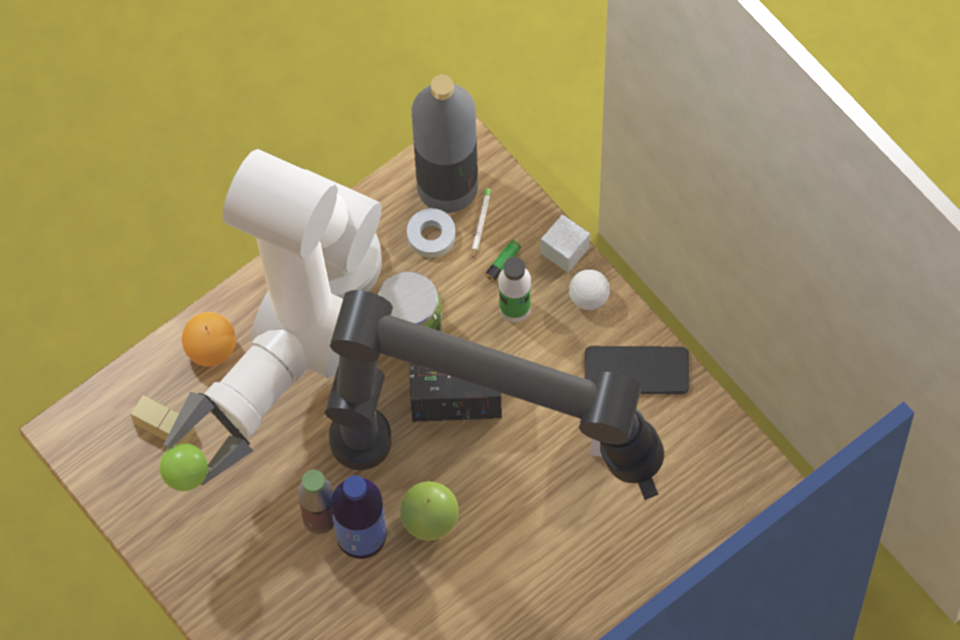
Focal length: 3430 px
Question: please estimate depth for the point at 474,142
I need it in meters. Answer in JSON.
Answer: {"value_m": 4.74}

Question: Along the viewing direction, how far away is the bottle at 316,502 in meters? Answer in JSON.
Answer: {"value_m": 4.59}

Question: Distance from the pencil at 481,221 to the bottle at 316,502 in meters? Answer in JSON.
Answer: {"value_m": 0.52}

